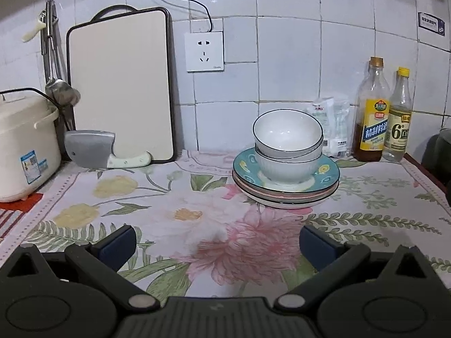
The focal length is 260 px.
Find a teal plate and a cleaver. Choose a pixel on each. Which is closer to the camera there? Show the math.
Teal plate: at (245, 164), depth: about 50.1 cm
Cleaver: at (87, 147), depth: about 58.9 cm
Depths: 50.1 < 58.9
Answer: teal plate
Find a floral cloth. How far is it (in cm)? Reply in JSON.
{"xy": [207, 241], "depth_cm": 36.0}
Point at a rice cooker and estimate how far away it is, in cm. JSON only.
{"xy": [10, 139], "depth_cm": 40.2}
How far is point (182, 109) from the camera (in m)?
0.605
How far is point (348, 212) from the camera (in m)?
0.393
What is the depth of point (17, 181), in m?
0.435
